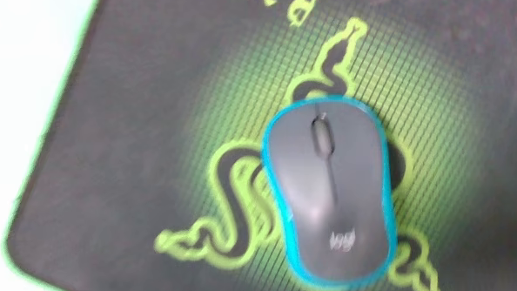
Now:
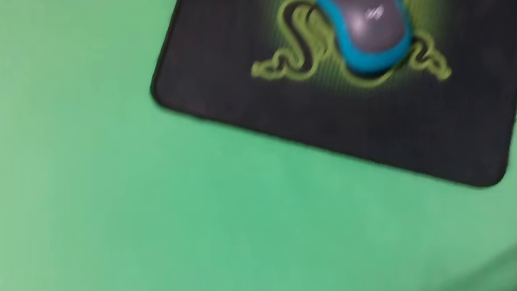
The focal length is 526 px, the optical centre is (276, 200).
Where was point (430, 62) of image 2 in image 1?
[417, 277]
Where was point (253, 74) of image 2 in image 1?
[158, 248]
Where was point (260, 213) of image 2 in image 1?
out of view
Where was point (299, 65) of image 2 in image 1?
[228, 246]
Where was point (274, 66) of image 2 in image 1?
[191, 241]
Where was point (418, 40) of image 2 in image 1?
[407, 240]
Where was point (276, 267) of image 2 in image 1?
out of view
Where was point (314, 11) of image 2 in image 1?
[265, 168]
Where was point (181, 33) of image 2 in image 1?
[58, 165]
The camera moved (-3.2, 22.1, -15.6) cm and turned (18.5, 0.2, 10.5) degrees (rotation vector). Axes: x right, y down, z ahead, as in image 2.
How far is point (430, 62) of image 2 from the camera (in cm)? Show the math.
Same point in image 1: (417, 277)
Lens distortion: small
Corrected for the turn = (417, 277) rotated by (-18.5, -0.2, -10.5) degrees = (458, 433)
Parallax in y = 433 - 62 = 371 px
Pixels from centre = 433 - 200 = 233 px
Depth = (focal length × move down - pixels from centre × move ahead) / parallax = (526 × 22.1 - 233 × (-15.6)) / 371 = (11624.6 - (-3634.8)) / 371 = 15259.4 / 371 = 41.1 cm
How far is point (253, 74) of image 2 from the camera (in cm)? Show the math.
Same point in image 1: (158, 248)
Lens distortion: small
Corrected for the turn = (158, 248) rotated by (-18.5, -0.2, -10.5) degrees = (173, 454)
Parallax in y = 454 - 74 = 380 px
Pixels from centre = 454 - 200 = 254 px
Depth = (focal length × move down - pixels from centre × move ahead) / parallax = (526 × 22.1 - 254 × (-15.6)) / 380 = (11624.6 - (-3962.4)) / 380 = 15587 / 380 = 41.0 cm
